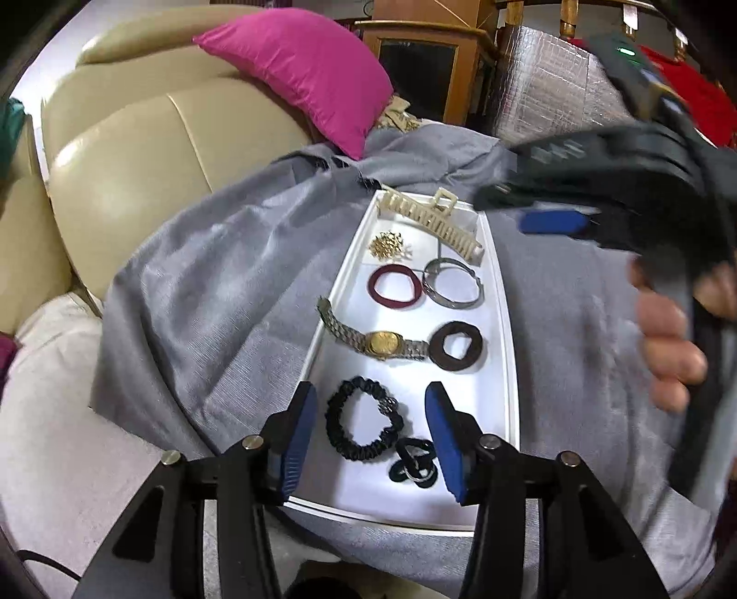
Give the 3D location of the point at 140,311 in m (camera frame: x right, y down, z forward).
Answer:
(-0.252, -0.004, 0.237)

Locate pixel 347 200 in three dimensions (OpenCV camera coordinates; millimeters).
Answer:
(-32, -176, 406)

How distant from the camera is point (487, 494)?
5.4cm

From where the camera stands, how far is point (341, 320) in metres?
0.230

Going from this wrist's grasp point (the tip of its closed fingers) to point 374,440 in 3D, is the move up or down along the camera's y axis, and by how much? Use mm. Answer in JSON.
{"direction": "down", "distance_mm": 47}

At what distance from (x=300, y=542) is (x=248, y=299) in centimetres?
21.3

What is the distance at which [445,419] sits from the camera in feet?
0.284

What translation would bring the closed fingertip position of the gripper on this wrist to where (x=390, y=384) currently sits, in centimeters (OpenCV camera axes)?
(1.7, 1.5, 7.1)

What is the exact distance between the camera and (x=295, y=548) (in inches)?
5.91

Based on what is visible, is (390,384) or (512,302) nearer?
(390,384)

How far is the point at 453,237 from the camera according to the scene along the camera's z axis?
291mm

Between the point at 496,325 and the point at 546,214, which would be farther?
the point at 496,325

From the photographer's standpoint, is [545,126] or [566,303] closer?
[566,303]

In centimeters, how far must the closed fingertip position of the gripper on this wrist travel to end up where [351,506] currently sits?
8.6

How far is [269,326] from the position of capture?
0.782ft

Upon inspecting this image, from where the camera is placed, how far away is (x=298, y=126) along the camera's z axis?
1.390 feet

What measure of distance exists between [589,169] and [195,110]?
0.491 metres

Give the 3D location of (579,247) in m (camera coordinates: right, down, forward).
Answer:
(0.399, -0.129, 0.413)

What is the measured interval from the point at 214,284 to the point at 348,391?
0.189 metres

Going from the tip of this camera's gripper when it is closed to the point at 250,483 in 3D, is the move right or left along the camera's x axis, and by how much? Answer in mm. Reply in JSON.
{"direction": "left", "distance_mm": 29}

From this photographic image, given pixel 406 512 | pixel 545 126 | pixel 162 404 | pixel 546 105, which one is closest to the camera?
pixel 406 512

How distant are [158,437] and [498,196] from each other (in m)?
0.314

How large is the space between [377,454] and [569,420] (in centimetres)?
16.6

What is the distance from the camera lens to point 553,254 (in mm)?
360

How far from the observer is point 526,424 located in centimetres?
18.4

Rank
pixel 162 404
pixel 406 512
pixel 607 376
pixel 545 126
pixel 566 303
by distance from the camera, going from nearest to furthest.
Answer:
pixel 406 512, pixel 162 404, pixel 607 376, pixel 566 303, pixel 545 126

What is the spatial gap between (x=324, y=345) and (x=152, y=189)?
0.339 metres
